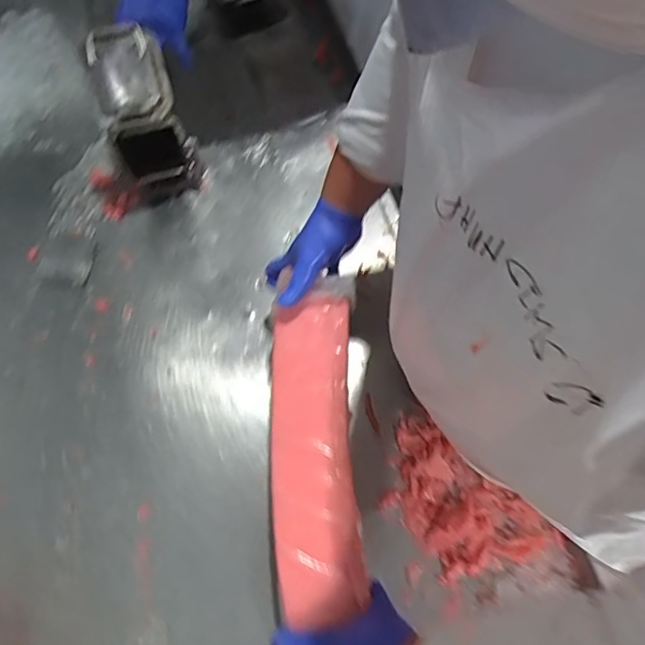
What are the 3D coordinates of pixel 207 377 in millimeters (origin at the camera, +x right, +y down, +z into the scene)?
(-154, 73, 708)

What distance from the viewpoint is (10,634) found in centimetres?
59.2

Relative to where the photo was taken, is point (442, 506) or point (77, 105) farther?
point (77, 105)

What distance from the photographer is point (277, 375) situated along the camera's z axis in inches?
23.83

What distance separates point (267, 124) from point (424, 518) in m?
0.657

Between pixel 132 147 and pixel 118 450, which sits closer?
pixel 118 450

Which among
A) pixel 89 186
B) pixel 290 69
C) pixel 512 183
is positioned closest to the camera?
pixel 512 183

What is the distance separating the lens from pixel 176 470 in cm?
65.3

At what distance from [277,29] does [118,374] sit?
0.713 m

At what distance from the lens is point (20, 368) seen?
717 millimetres

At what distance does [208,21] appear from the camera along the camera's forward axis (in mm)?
1004

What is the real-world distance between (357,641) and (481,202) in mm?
419

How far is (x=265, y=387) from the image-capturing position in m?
0.699

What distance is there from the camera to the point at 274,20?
102.5 cm

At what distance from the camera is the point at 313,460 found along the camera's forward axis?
56.3 cm

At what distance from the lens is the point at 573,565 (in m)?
0.570

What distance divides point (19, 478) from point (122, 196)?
0.430 m

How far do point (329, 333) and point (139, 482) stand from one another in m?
0.300

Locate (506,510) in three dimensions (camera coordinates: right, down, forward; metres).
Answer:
(0.203, 0.209, 0.593)

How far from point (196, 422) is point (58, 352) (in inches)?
8.94

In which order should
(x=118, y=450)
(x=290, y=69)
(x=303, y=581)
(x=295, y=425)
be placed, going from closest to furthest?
(x=303, y=581) < (x=295, y=425) < (x=118, y=450) < (x=290, y=69)

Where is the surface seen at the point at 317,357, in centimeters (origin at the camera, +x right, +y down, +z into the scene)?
(-0.5, 4.0, 59.3)

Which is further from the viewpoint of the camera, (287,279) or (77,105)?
(77,105)
